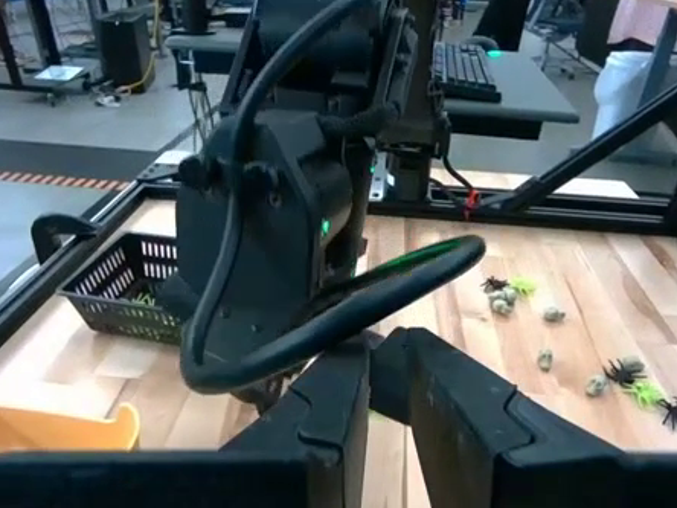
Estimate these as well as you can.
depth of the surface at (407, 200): 66.6 cm
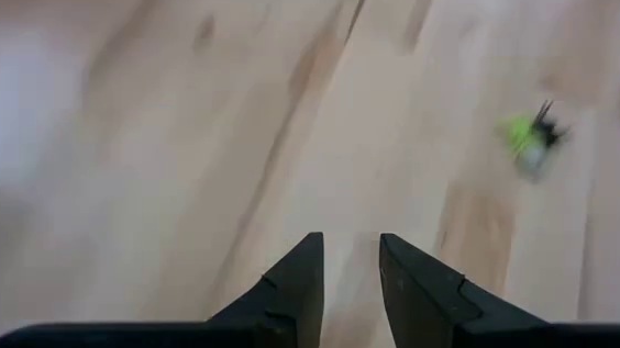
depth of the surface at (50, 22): 21.5 cm
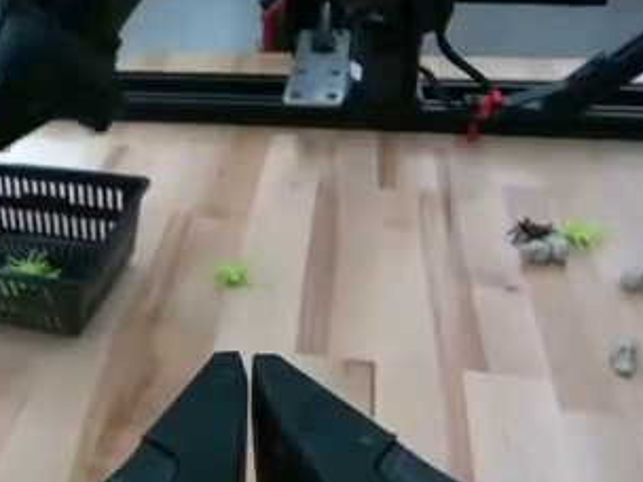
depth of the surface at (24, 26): 28.6 cm
